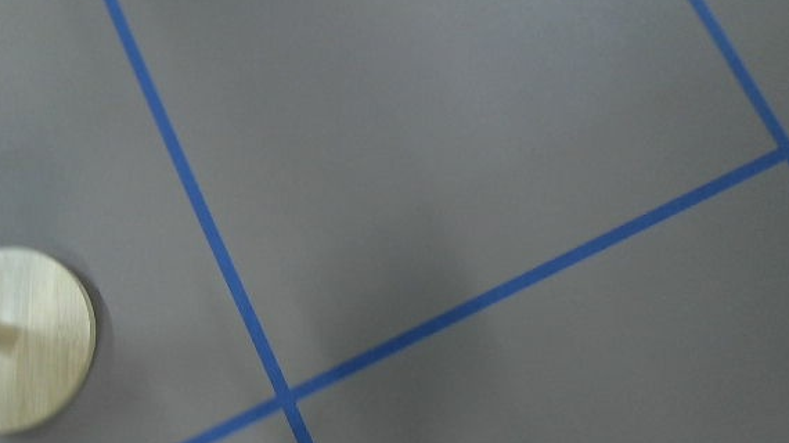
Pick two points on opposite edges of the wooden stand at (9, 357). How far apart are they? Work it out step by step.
Real size ~ 14.6 cm
Edges: (9, 248), (9, 432)
Size in the image = 432 - 248 = 184 px
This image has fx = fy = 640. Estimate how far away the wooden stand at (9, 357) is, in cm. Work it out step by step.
Distance from the camera = focal length * real size / size in the image = 640 * 14.6 / 184 = 50.8 cm
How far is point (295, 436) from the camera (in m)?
0.467
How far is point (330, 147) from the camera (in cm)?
53.0
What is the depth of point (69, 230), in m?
0.536
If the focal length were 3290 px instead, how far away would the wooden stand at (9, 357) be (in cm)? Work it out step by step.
Distance from the camera = focal length * real size / size in the image = 3290 * 14.6 / 184 = 261.1 cm
